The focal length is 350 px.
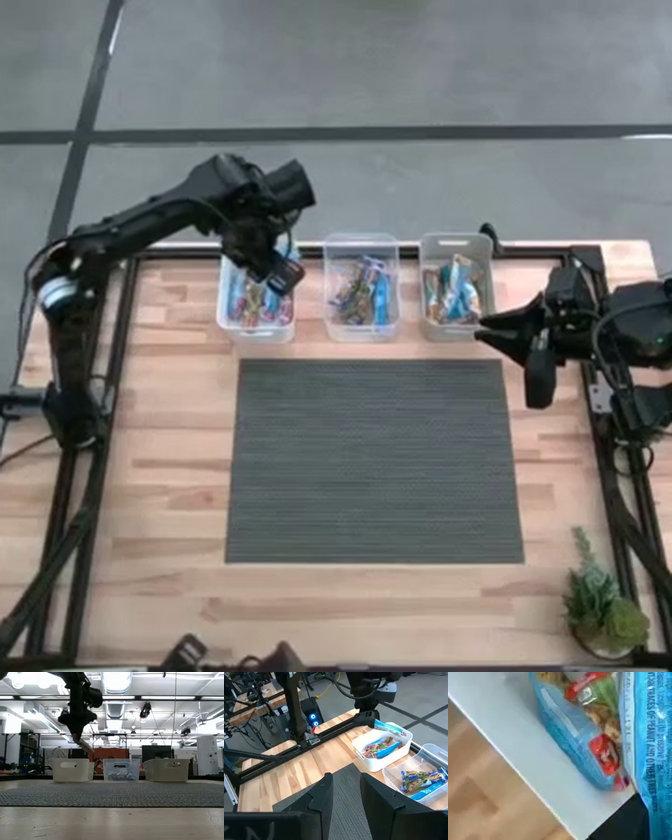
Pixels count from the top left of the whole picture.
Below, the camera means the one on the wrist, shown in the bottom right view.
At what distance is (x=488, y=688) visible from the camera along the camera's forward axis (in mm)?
224

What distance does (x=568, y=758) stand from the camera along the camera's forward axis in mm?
251

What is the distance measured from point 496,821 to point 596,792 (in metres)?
0.111

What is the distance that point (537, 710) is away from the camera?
252 millimetres

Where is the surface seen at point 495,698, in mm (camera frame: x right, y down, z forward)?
(-37, -35, 226)

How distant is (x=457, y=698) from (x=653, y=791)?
145 mm

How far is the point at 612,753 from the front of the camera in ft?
0.796

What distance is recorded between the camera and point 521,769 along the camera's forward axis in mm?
208

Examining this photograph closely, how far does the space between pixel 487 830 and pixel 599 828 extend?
0.853 feet

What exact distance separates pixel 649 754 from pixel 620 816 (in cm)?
1.9

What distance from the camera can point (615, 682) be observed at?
226mm

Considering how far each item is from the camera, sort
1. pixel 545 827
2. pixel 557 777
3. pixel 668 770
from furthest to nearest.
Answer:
pixel 545 827 > pixel 557 777 > pixel 668 770

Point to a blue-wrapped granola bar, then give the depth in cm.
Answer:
[664,691], 9.2 cm

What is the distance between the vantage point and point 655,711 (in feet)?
0.304

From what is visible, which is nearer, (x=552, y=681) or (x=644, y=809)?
(x=644, y=809)

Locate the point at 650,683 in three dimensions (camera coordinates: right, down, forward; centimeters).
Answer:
(2.5, -2.0, 9.4)

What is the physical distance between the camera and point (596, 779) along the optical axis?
250 millimetres

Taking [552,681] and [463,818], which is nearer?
[552,681]
